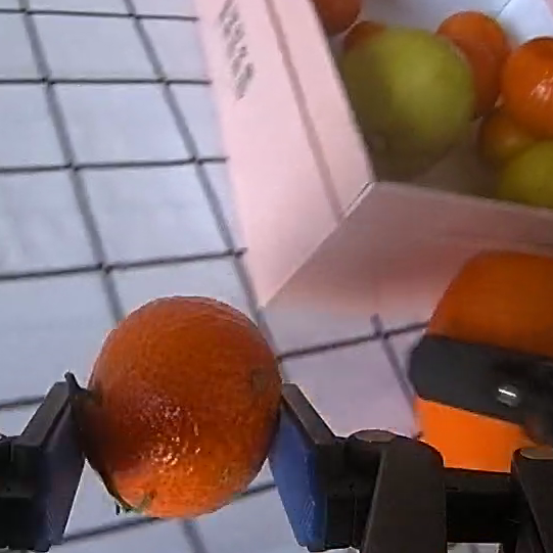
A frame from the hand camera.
### Could a parallel gripper set to 2 centimeters close around the large deep-orange round fruit at [181, 404]? True or false?
false

### What's the camera's distance to the tangerine at [551, 81]? Report lengths in cm. Number only.
29.3

### Tell me how far into the scene the large deep-orange round fruit at [181, 404] sits, measured from the camera. Report lengths in cm. Number only.
12.7

